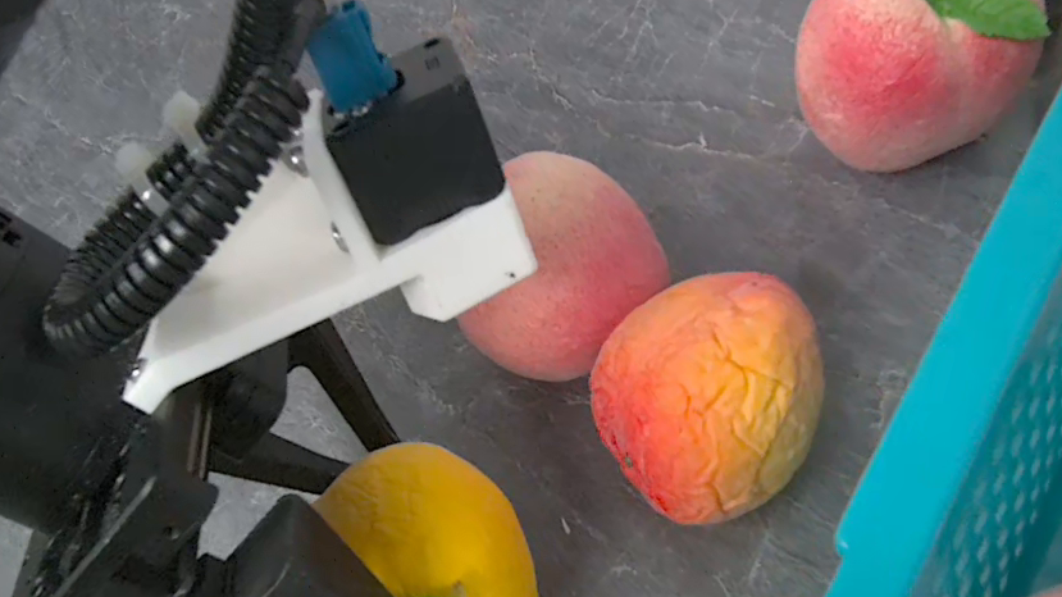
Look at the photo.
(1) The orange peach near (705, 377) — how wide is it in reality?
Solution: roughly 6.6 cm
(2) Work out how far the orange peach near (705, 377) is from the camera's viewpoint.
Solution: roughly 23.8 cm
